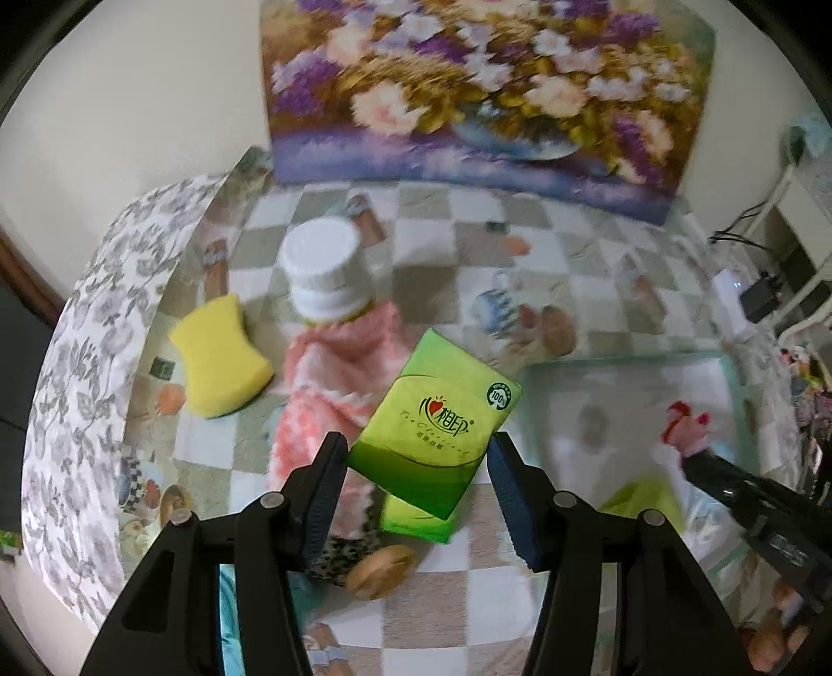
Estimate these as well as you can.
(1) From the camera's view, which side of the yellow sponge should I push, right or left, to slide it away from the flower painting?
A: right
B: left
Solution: A
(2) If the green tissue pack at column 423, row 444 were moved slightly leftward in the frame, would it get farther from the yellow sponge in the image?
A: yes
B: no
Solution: B
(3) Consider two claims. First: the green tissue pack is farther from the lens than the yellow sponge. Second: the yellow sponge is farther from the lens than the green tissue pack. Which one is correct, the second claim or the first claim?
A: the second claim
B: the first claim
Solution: A
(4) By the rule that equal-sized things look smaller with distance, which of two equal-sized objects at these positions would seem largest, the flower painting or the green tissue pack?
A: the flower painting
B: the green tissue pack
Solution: B
